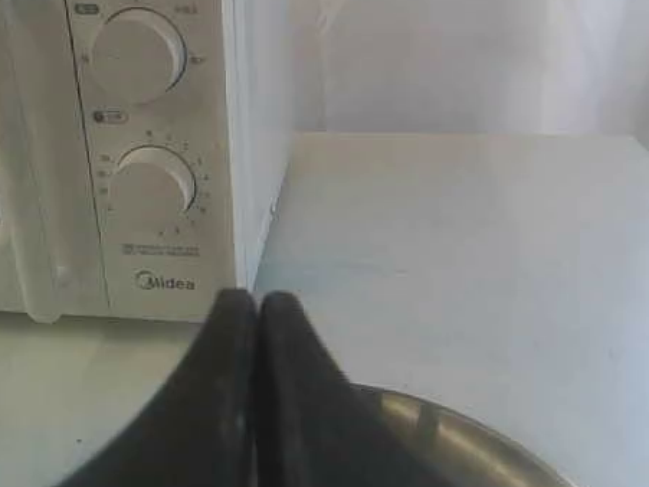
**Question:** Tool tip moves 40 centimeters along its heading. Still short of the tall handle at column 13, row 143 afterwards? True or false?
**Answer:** false

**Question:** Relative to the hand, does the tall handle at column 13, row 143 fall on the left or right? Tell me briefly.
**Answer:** Left, as far as I can tell.

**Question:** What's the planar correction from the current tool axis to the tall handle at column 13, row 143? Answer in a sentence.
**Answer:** The gripper should go 12.3 centimeters to the left and 5.2 centimeters down.

